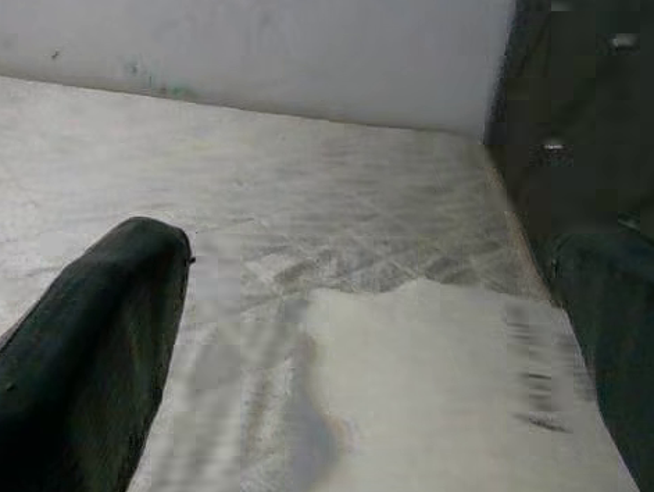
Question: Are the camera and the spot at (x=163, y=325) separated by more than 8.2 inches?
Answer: No

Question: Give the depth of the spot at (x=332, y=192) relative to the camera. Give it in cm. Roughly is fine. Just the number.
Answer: 100

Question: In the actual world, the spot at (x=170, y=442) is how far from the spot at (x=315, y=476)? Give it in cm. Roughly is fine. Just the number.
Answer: 21

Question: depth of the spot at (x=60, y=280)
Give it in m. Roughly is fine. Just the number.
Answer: 0.07

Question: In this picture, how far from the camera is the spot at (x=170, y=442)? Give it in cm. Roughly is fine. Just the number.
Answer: 56

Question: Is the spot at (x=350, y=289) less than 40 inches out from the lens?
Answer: Yes

